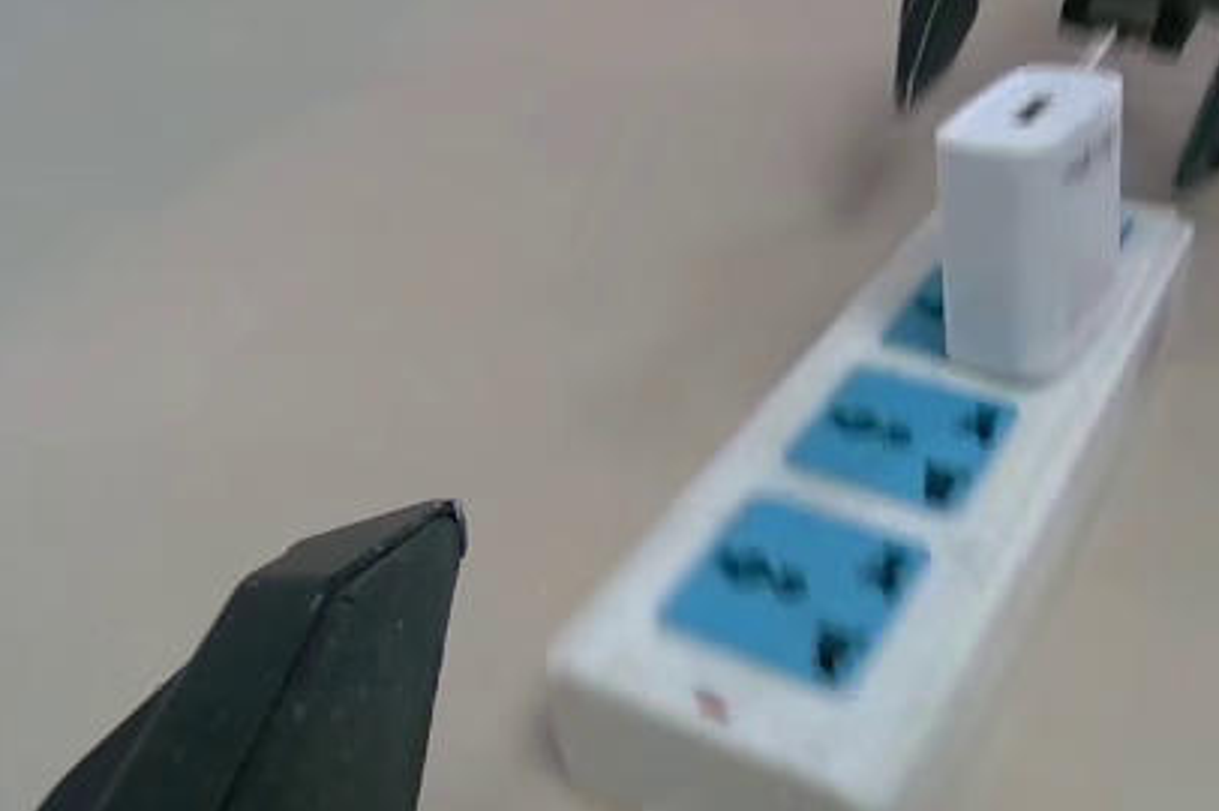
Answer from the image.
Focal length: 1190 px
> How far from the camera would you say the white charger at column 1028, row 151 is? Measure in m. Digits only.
0.209
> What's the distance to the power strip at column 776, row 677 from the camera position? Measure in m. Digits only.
0.183
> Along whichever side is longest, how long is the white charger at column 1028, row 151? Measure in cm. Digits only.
6.2
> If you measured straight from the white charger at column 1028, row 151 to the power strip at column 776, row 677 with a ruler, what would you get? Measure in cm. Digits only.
10.3
